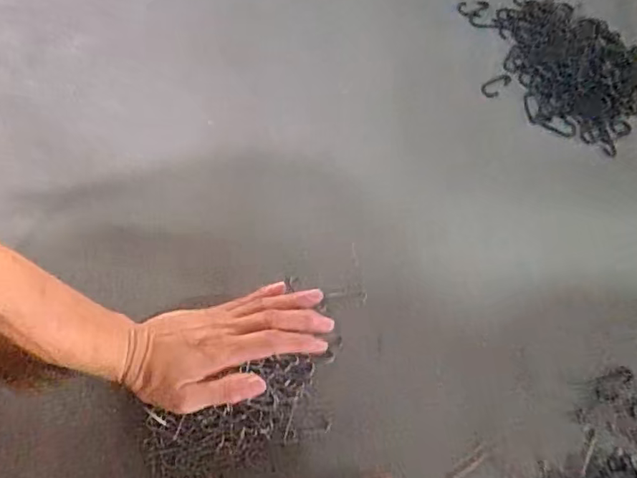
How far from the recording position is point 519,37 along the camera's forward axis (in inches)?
22.30

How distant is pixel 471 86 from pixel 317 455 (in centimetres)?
39.4

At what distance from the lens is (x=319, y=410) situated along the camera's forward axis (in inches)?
15.91

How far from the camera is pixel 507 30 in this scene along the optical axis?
0.573 meters

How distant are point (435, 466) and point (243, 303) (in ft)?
0.626

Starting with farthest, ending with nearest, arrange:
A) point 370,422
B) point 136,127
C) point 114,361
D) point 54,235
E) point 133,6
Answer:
1. point 133,6
2. point 136,127
3. point 54,235
4. point 370,422
5. point 114,361

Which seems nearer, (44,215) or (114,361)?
(114,361)

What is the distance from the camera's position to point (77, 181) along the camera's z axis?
473mm

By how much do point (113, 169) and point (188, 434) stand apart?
0.248m

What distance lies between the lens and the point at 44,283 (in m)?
0.321

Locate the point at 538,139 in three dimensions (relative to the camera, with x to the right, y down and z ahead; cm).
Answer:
(22.0, -9.9, 52.3)

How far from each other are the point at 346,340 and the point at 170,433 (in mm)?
152

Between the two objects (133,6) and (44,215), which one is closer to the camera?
(44,215)

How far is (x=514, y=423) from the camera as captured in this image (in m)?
0.413

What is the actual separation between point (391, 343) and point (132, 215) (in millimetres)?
254

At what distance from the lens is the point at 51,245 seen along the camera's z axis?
0.440 m

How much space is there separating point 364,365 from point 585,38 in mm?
429

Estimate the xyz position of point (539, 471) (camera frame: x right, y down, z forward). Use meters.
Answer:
(0.168, 0.177, 0.397)

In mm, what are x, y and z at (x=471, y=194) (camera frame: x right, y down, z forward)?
(147, -43, 501)

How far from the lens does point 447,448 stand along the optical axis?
40.1cm

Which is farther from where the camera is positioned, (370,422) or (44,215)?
(44,215)

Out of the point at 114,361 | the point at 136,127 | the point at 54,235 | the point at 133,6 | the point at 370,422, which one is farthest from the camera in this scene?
the point at 133,6

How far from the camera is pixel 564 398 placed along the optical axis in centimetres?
42.2
